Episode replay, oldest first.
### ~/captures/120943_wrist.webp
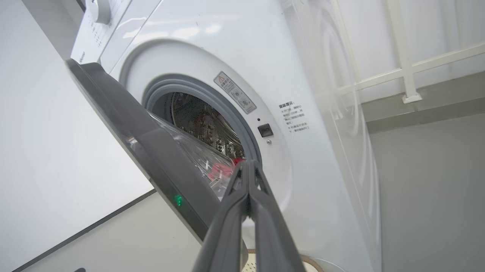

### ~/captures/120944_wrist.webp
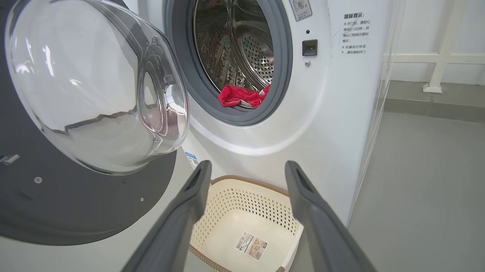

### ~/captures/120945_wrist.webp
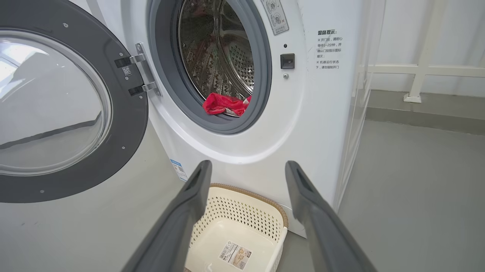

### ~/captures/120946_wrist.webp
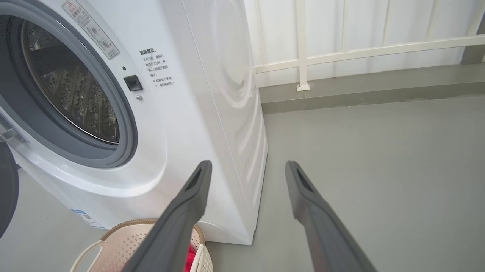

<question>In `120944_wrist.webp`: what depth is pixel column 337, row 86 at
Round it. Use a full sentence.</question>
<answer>The distance between the lens and pixel column 337, row 86 is 11in.</answer>
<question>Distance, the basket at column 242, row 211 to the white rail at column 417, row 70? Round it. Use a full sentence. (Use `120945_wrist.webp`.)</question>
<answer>The actual distance between the basket at column 242, row 211 and the white rail at column 417, row 70 is close to 38in.</answer>
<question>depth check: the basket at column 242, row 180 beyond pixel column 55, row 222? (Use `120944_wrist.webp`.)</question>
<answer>yep</answer>
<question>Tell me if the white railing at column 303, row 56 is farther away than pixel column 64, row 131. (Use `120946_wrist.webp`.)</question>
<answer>yep</answer>
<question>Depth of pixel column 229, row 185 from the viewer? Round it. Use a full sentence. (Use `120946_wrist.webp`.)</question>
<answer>Pixel column 229, row 185 lies at roughly 14in from the camera.</answer>
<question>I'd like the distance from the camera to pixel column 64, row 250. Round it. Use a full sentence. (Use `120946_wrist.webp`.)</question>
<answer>Along the camera's viewing axis, pixel column 64, row 250 is 24in out.</answer>
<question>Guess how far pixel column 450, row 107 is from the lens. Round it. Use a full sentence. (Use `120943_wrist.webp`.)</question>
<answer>Pixel column 450, row 107 sits 28in from the camera.</answer>
